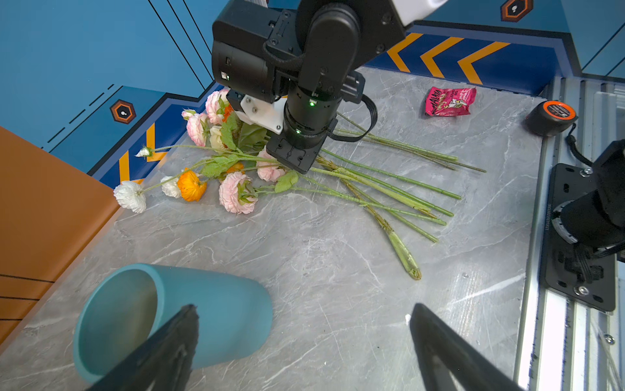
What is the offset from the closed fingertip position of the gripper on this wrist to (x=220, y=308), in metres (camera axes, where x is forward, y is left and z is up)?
(0.116, 0.079, -0.054)

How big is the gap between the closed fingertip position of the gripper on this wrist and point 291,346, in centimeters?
27.2

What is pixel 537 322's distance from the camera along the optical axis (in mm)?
282

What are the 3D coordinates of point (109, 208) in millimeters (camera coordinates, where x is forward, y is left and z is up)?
(503, 446, -37)

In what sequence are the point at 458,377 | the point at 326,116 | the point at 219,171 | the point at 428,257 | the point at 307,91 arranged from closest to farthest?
the point at 458,377, the point at 307,91, the point at 326,116, the point at 428,257, the point at 219,171

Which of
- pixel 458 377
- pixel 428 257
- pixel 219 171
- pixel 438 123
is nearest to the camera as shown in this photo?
pixel 458 377

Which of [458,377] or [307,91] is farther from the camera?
[307,91]

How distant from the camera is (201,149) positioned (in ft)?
1.733

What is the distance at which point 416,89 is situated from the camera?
0.493 m

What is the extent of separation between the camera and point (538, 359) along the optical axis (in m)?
0.267

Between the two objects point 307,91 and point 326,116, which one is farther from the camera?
point 326,116

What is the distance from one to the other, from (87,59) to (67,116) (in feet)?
0.333

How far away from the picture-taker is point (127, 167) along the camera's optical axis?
50.7 centimetres

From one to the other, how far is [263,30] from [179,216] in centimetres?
39.1

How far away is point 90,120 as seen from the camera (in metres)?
0.423

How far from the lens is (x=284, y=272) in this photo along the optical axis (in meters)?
0.364

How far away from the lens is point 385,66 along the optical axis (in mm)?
600

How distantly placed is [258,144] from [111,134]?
0.305 m

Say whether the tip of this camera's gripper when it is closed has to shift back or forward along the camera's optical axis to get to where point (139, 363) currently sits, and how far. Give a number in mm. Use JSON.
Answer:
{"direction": "back", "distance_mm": 32}

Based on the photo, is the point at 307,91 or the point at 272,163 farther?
the point at 272,163

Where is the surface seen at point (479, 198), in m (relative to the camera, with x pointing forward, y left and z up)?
(0.362, -0.289, -0.011)

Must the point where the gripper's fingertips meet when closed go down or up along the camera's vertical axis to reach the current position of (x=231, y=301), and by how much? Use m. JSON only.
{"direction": "down", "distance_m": 0.058}

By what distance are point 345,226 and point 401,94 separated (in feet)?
1.053

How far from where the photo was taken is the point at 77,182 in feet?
1.438

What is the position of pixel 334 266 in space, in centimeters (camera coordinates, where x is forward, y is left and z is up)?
(35.4, -4.9, -11.3)

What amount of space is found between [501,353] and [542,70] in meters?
0.513

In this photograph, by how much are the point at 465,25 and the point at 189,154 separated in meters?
0.662
